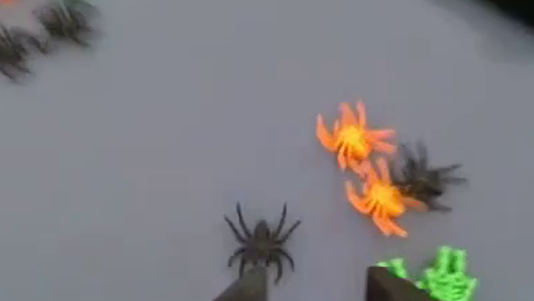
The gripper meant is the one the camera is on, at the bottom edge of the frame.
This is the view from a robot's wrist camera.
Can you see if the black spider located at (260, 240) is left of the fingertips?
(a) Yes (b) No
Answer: (a) Yes
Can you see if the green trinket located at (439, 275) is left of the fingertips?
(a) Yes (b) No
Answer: (b) No
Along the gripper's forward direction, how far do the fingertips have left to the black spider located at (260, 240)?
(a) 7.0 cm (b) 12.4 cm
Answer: (a) 7.0 cm
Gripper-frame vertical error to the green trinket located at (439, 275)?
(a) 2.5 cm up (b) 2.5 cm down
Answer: (b) 2.5 cm down
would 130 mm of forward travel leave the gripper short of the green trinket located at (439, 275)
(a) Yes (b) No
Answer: (b) No
